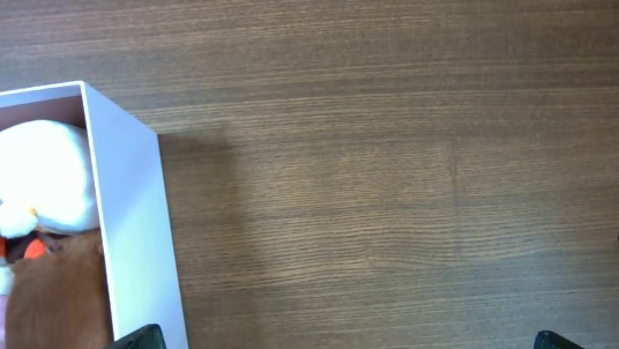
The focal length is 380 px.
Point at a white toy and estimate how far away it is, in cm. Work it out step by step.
Position in the image: (40, 178)
Opposite edges: (37, 120), (44, 229)
Size in the image = √((44 − 37)² + (229 − 120)²) = 109 px
True size ≈ 6.5 cm
Depth = focal length × true size ÷ size in the image = 380 × 6.5 ÷ 109 = 22.7 cm
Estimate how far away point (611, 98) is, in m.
0.33
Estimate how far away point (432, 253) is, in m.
0.30
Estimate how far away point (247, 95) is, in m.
0.31
